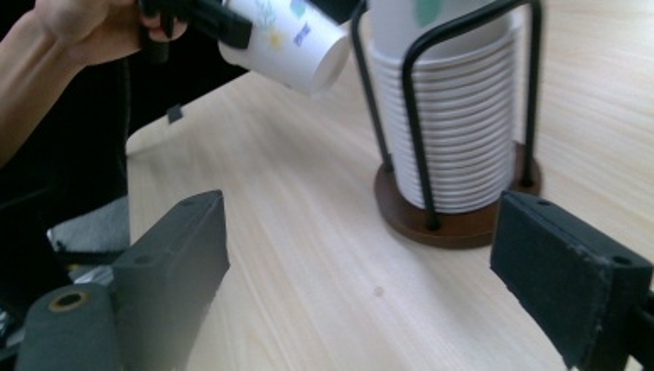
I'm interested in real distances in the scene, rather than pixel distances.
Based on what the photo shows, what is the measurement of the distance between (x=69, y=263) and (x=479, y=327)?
1395mm

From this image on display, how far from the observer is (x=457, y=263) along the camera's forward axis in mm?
210

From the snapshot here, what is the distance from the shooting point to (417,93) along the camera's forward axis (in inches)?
6.91

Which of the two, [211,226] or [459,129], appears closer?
[211,226]

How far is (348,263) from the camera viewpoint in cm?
23.4

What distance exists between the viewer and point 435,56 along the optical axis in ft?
0.533

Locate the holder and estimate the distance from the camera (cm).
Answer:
(461, 218), 21.7 cm

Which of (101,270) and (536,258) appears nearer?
(536,258)

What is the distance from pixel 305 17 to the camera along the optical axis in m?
0.252

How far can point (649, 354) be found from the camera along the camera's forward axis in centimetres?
6.1

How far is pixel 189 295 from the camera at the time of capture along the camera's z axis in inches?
2.92

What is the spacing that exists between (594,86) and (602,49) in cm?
5.9

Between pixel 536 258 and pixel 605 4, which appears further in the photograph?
pixel 605 4

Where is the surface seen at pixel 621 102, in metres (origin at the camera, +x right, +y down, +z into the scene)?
(0.212, -0.060, 0.263)

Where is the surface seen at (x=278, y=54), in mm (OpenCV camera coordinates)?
(-33, -90, 254)

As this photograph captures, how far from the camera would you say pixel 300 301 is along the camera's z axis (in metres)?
0.225

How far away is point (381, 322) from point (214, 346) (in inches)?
4.03

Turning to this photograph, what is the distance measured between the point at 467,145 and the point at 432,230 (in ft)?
0.183
